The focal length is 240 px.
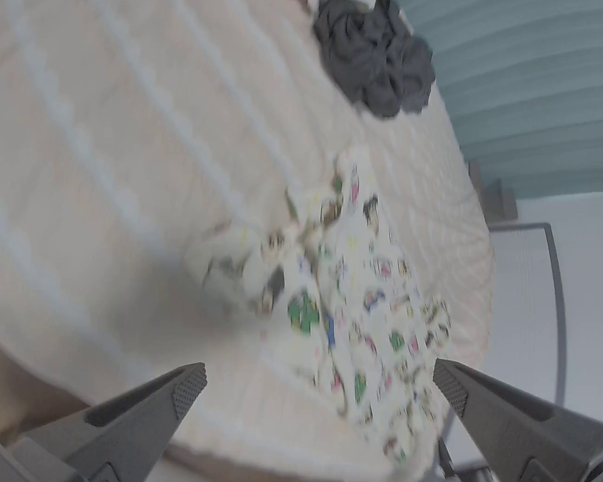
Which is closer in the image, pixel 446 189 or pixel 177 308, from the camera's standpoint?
pixel 177 308

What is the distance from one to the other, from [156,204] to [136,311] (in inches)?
3.07

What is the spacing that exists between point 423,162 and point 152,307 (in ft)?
2.162

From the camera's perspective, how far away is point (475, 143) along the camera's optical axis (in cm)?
127.6

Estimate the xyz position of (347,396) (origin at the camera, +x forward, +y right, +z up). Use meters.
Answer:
(0.254, 0.053, -0.187)

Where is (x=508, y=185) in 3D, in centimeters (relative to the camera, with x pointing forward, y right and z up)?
(133.8, 145.9, 40.8)

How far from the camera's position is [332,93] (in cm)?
32.9

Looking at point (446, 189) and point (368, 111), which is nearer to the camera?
point (368, 111)

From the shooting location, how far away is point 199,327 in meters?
0.176

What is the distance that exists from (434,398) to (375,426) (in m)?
0.381

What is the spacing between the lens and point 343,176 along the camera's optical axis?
0.292m

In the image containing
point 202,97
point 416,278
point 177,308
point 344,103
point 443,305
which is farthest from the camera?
point 443,305

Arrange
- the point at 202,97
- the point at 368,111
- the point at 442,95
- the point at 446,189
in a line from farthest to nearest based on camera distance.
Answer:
the point at 442,95, the point at 446,189, the point at 368,111, the point at 202,97

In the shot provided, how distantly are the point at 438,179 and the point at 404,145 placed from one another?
0.268m

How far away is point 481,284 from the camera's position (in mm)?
710

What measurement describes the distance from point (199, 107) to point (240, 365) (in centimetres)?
23.3

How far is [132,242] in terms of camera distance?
0.151 metres

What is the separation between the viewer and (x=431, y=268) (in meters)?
0.536

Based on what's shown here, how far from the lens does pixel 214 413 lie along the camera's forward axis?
177 millimetres

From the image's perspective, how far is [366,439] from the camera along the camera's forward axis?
311mm

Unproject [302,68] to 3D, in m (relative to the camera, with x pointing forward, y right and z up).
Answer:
(0.286, -0.002, 0.234)

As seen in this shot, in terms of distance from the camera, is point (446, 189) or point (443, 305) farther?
point (446, 189)

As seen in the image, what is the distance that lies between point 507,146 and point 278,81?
1669mm
